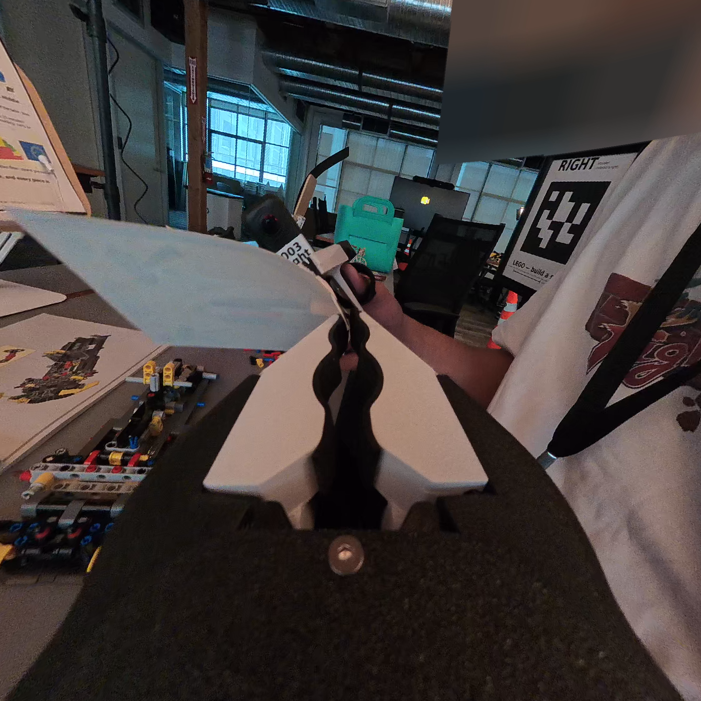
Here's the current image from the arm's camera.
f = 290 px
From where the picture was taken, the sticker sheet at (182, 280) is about 0.112 m away.
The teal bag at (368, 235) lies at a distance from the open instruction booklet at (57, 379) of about 1.283 m.
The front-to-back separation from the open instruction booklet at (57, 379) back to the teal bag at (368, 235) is 1.073 m.
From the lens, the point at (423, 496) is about 0.064 m away.
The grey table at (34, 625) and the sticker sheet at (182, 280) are 0.205 m apart.
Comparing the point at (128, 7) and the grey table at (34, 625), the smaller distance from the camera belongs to the grey table at (34, 625).
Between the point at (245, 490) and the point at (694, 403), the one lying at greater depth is the point at (694, 403).
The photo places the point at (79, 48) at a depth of 3.361 m.
